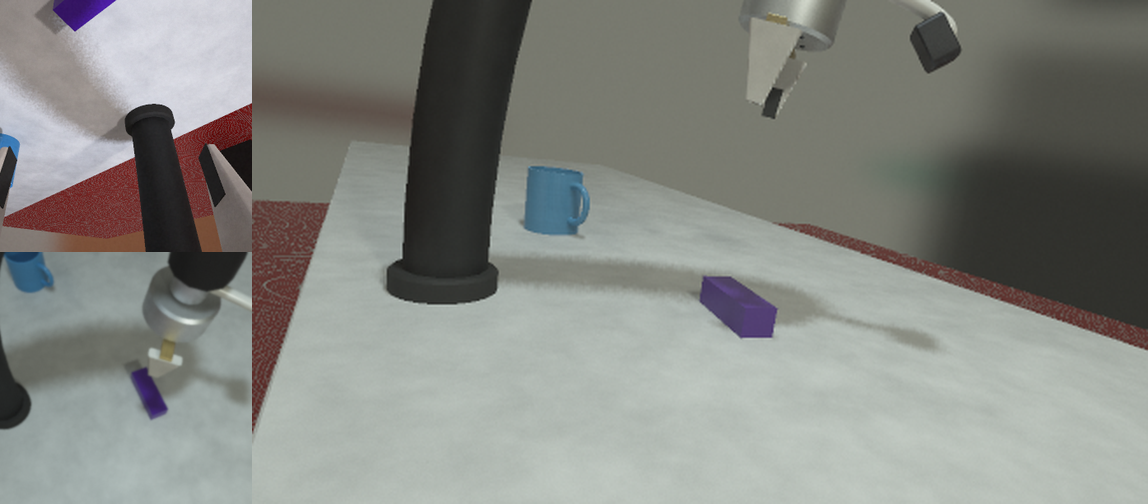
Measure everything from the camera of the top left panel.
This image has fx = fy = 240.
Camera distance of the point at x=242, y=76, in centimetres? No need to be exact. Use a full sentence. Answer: The camera's distance to the point at x=242, y=76 comes out to 38 centimetres.
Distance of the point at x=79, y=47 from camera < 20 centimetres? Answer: no
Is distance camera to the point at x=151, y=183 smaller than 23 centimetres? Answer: no
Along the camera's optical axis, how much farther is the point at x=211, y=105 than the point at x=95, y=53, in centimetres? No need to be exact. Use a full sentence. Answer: From the viewpoint, the point at x=211, y=105 is farther than the point at x=95, y=53 by approximately 12 centimetres.
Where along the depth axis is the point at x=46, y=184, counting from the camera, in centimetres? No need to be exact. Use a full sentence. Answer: In camera coordinates, the point at x=46, y=184 has a depth of 69 centimetres.
